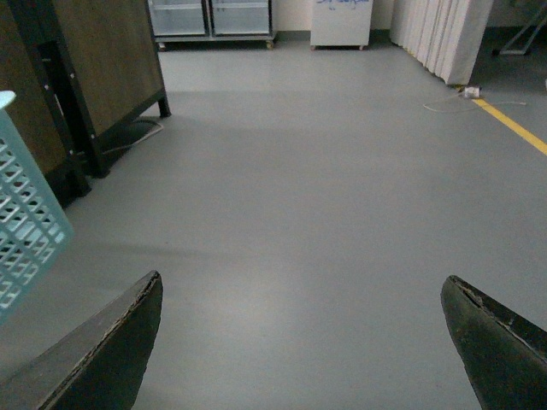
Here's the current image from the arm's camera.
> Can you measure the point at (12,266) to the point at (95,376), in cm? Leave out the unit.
51.0
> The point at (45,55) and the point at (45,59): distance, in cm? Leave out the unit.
1.5
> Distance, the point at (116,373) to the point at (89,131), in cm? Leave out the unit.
125.1
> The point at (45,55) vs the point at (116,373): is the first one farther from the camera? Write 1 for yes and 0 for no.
1
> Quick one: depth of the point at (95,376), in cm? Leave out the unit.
6.8
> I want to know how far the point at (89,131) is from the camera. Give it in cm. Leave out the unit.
113.9
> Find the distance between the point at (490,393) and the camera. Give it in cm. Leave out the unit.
8.1
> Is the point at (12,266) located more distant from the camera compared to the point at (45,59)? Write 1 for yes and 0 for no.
0
